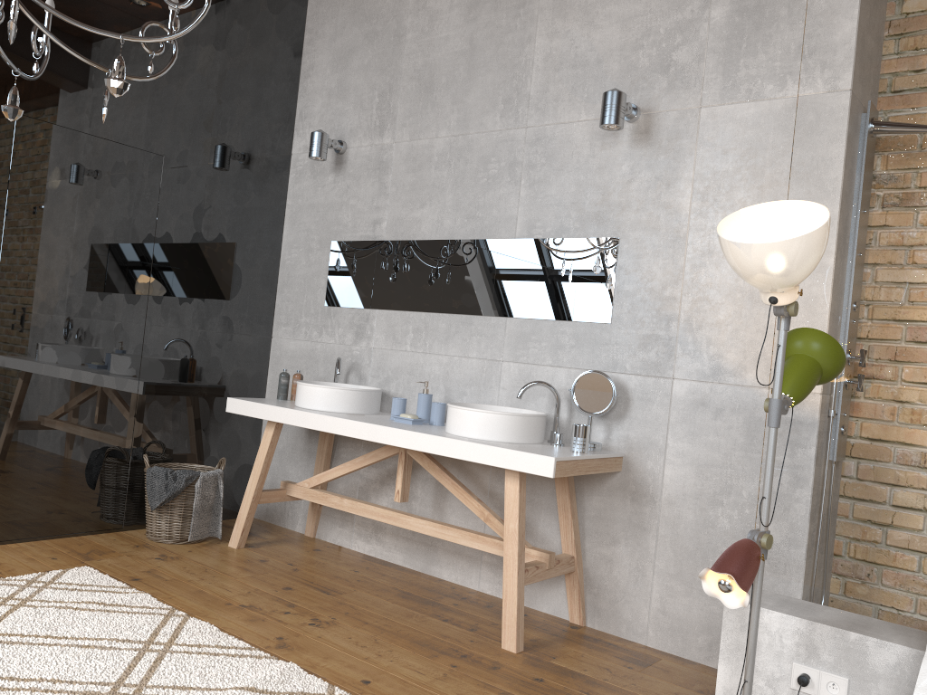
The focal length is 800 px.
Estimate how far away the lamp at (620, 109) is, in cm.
343.2
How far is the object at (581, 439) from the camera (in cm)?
324.9
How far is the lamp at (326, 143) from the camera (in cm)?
456.5
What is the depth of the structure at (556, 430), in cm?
352.6
